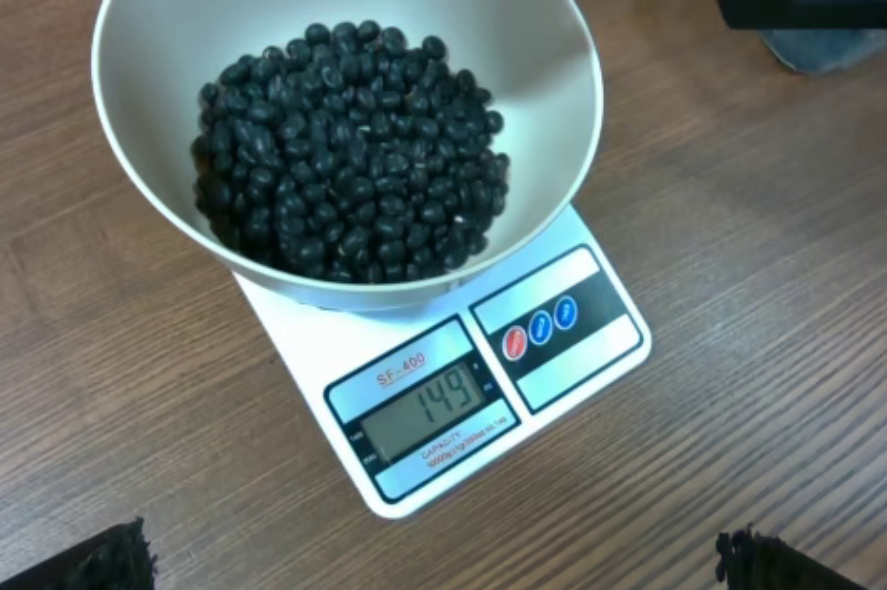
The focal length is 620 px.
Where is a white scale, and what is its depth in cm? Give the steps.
Pixel: (436, 379)
Edges: (309, 405), (590, 236)
Span in the image = √((590 − 309)² + (405 − 236)²) = 328 px
Physical span ≈ 15.0 cm
Depth = focal length × physical span ÷ span in the image = 620 × 15.0 ÷ 328 = 28.4 cm
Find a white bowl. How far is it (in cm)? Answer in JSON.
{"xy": [166, 44], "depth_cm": 22.7}
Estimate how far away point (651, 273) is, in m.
0.320
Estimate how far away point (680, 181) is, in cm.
33.9
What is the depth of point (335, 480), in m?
0.265
